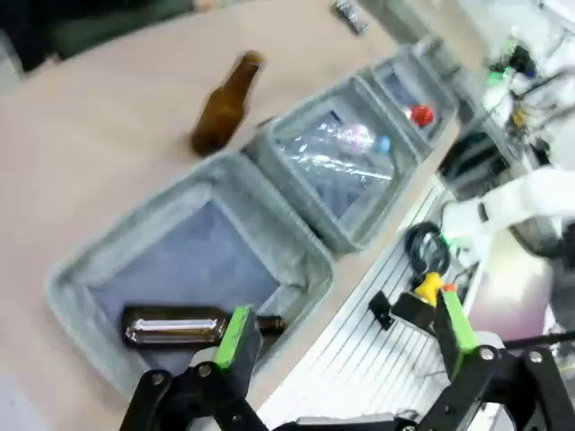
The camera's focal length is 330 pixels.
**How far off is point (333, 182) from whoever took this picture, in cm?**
55.9 cm

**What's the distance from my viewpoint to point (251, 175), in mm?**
404 mm

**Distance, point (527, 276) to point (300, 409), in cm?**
90.0 cm

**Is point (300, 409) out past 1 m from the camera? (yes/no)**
no

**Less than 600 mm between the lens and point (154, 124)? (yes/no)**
yes

